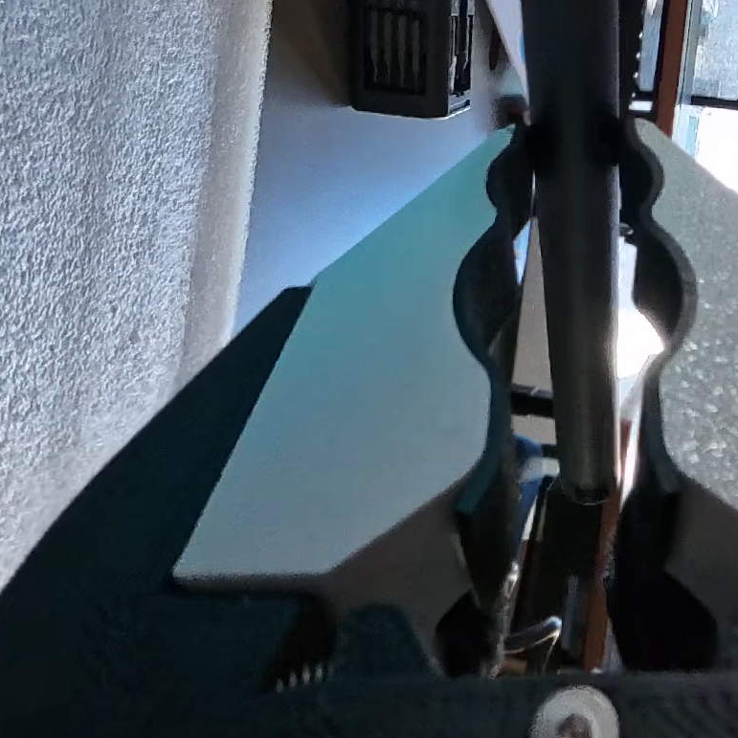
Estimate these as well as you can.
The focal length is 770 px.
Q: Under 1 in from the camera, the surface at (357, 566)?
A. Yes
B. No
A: B. No
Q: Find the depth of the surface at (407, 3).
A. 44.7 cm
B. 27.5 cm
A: B. 27.5 cm
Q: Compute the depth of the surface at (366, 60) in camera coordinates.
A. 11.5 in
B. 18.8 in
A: A. 11.5 in
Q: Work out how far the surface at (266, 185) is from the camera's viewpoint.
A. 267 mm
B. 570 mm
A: A. 267 mm
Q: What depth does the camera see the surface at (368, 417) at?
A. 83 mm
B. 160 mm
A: A. 83 mm
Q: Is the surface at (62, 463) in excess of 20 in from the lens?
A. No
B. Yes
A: A. No
